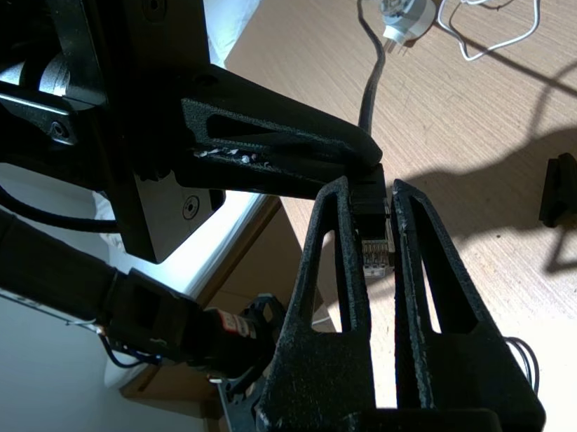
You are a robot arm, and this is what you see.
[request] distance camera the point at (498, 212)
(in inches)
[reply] Estimated at 15.7 in.
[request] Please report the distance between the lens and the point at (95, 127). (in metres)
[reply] Approximately 0.165 m.
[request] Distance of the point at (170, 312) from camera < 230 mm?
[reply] Nope
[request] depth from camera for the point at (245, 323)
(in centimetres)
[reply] The camera is 62.8 cm from the point at (245, 323).
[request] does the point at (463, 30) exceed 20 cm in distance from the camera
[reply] Yep
